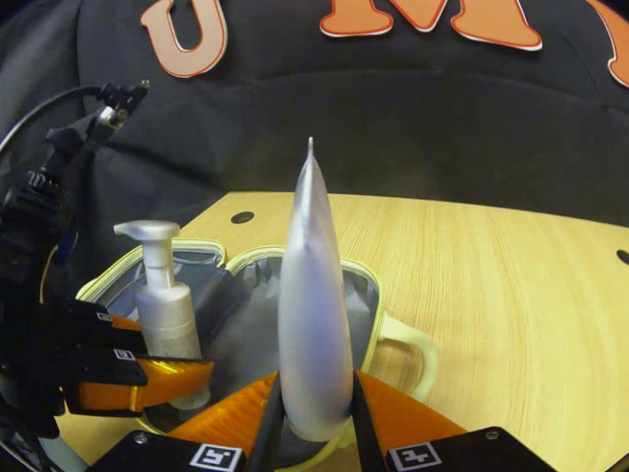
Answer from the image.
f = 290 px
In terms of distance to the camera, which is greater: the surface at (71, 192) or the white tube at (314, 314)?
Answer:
Comparing the white tube at (314, 314) and the surface at (71, 192), the more distant object is the surface at (71, 192).
